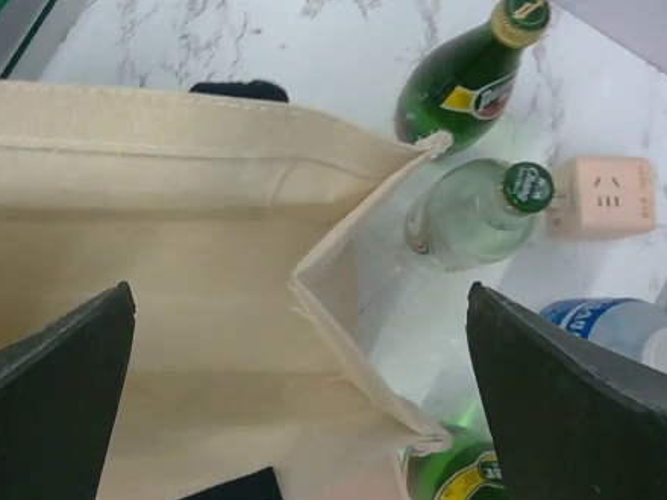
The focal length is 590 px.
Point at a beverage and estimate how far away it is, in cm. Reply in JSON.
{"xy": [479, 211], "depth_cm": 33.5}
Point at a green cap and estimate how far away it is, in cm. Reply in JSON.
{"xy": [526, 184], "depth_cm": 30.5}
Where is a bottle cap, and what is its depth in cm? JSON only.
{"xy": [519, 17], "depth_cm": 29.9}
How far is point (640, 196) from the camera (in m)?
0.426
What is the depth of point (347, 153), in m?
0.237
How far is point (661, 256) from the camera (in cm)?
48.0
